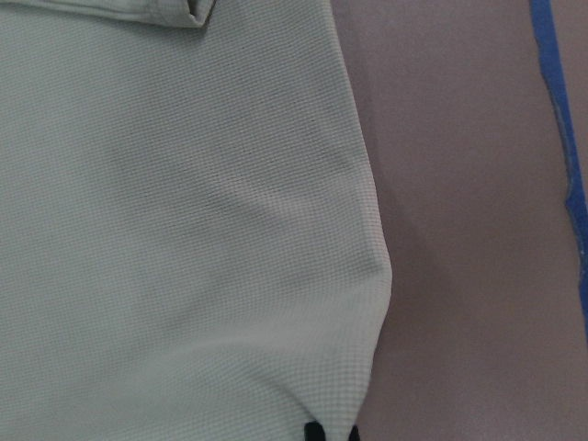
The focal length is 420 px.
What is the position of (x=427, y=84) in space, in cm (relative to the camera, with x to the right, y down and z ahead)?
(6.7, -6.8, 21.5)

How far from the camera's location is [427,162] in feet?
0.70

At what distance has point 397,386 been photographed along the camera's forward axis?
215mm

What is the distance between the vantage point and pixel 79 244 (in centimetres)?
23.4

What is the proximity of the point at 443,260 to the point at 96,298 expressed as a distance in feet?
0.61

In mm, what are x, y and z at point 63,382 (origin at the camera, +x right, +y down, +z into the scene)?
(-128, 91, 235)

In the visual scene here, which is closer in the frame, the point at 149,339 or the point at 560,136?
the point at 560,136

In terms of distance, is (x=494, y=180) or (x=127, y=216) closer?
(x=494, y=180)

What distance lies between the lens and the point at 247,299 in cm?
22.1

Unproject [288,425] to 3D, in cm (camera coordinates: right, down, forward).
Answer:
(-0.3, 8.0, 16.4)

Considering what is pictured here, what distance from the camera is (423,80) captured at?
215mm

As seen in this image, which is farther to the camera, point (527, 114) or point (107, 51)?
point (107, 51)

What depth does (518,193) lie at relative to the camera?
0.21 meters

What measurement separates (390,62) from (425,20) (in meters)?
0.03

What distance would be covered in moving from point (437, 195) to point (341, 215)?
0.161 ft

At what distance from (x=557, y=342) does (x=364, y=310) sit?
3.88 inches

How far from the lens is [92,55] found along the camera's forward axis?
0.23 meters

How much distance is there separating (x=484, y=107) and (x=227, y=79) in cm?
13.3

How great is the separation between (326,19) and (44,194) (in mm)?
180

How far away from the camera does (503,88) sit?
210 mm

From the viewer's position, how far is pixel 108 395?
223mm
